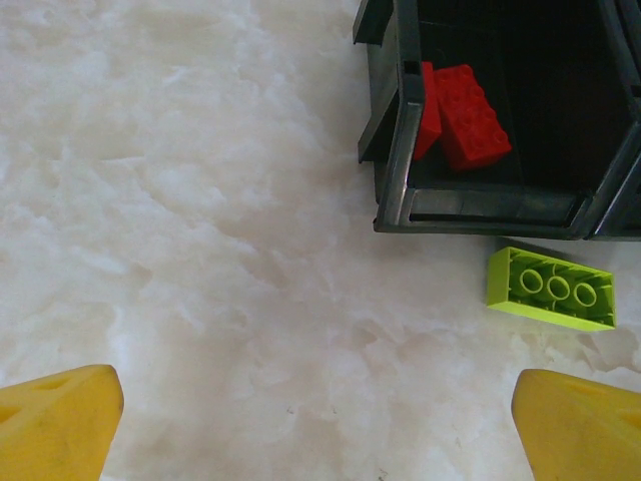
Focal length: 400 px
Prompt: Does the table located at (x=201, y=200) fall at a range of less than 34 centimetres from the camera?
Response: Yes

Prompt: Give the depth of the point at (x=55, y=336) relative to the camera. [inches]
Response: Depth: 7.4 inches.

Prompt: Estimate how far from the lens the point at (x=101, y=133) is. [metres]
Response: 0.221 metres, roughly.

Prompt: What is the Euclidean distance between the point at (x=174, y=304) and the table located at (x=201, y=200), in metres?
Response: I'd say 0.058 metres.

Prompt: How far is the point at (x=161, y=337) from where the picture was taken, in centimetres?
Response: It's about 19.4 centimetres away.

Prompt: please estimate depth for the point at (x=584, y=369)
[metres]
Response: It's about 0.222 metres away.

